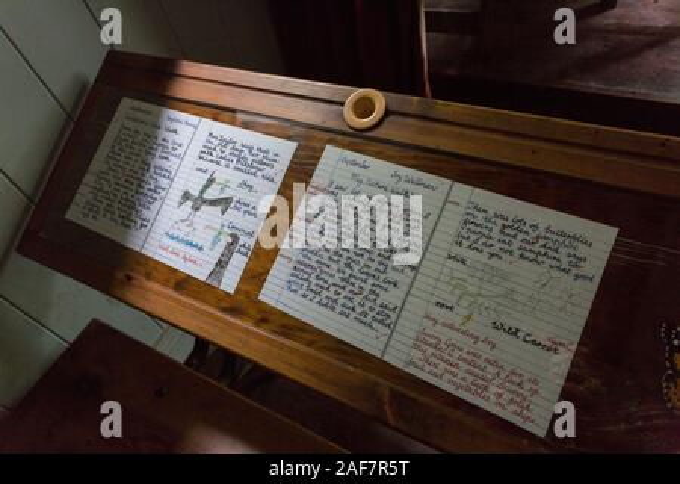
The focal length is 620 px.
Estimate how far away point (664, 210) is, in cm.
63.0
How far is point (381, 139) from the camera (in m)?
0.745
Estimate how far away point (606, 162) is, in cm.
65.8
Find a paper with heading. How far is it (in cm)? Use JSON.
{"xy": [466, 295], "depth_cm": 67.1}
